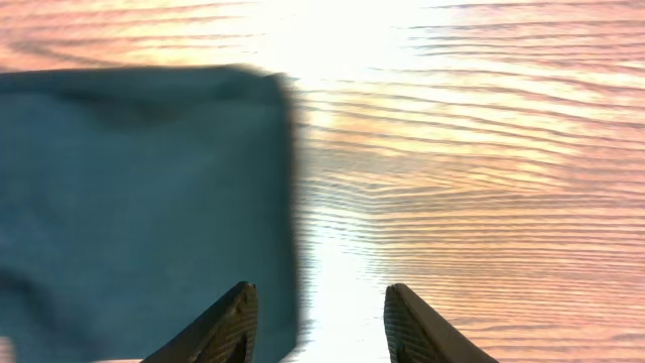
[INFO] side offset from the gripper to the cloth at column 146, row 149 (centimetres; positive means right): -10.7
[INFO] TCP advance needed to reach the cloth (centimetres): 11.7
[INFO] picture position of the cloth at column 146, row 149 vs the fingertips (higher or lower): higher
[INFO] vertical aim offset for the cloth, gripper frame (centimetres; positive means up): 0.5
